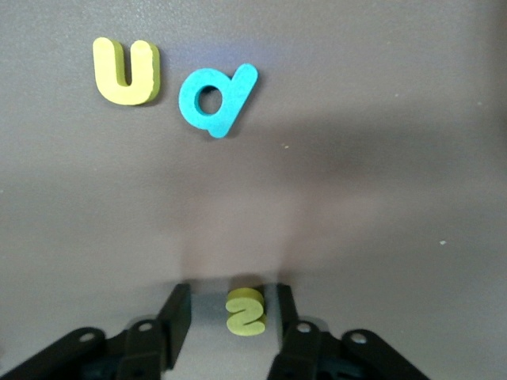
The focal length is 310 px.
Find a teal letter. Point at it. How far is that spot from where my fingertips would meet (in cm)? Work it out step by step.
Where the fingertips would meet: pixel (235, 302), depth ≈ 16.4 cm
Teal letter: pixel (234, 90), depth ≈ 11.9 cm
Ahead = object depth − fingertip depth = 11.9 − 16.4 = -4.5 cm
Right of the fingertips ≈ 0.3 cm
Down from the fingertips ≈ -9.9 cm
Total distance = √(ahead² + right² + down²) = √((-4.5)² + 0.3² + (-9.9)²) = 10.9 cm
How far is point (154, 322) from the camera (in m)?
0.120
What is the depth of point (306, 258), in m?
0.151
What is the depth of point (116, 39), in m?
0.123
